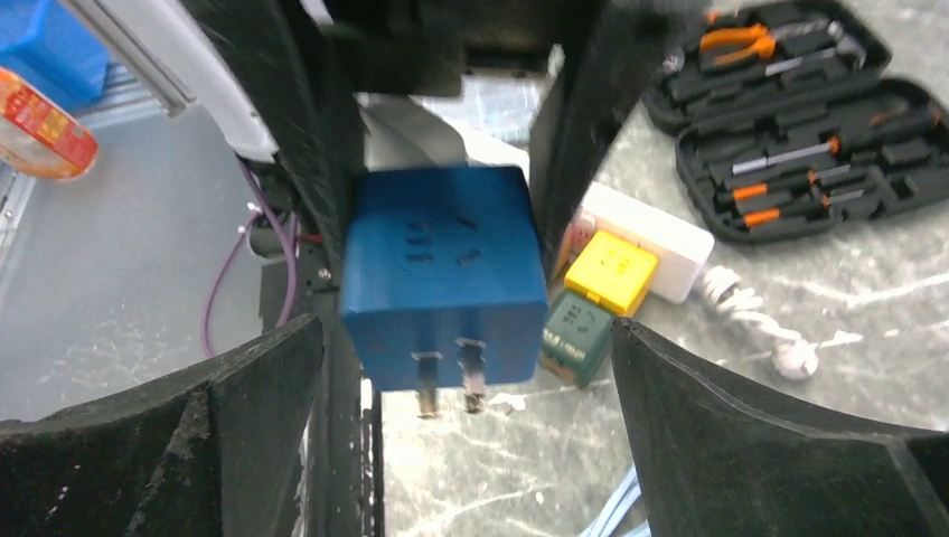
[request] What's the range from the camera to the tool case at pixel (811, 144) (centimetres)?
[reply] Approximately 48.3 centimetres.
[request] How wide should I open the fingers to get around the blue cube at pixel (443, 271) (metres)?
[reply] Approximately 0.058 metres.
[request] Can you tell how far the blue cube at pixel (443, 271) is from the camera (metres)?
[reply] Approximately 0.143 metres.
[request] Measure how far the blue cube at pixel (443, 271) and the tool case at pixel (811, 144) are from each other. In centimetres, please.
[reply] Approximately 49.8 centimetres.
